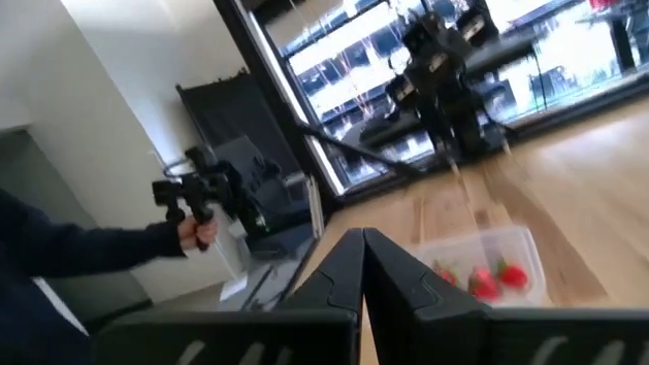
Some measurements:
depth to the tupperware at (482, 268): 0.36 metres
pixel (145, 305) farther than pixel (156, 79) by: 0.66 metres
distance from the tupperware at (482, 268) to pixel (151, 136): 3.20 metres
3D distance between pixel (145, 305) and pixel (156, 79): 2.54 metres
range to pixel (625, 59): 2.33 metres
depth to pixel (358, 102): 3.74 metres
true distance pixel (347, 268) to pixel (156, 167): 3.37 metres
